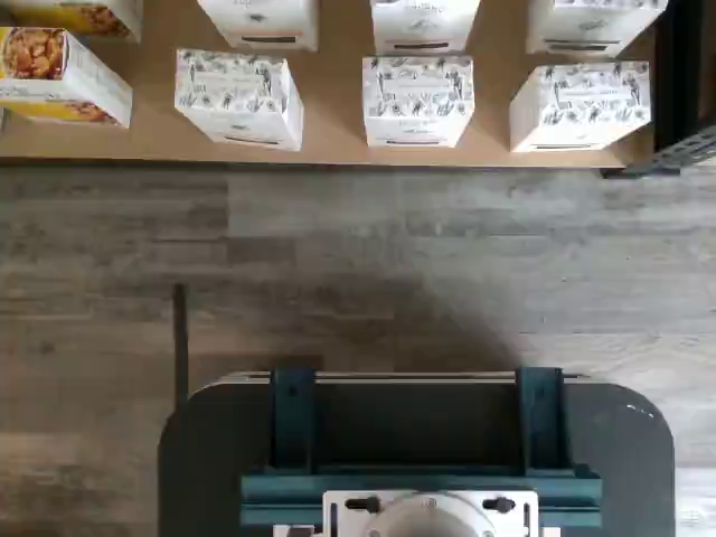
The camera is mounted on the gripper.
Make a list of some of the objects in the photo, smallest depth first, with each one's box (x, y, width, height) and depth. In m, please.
- white patterned box: [509, 62, 142, 90]; 0.741 m
- white yellow food box: [0, 27, 133, 101]; 0.742 m
- white yellow food box: [362, 56, 112, 92]; 0.750 m
- white patterned box: [175, 49, 129, 102]; 0.752 m
- white yellow food box: [370, 0, 110, 55]; 0.835 m

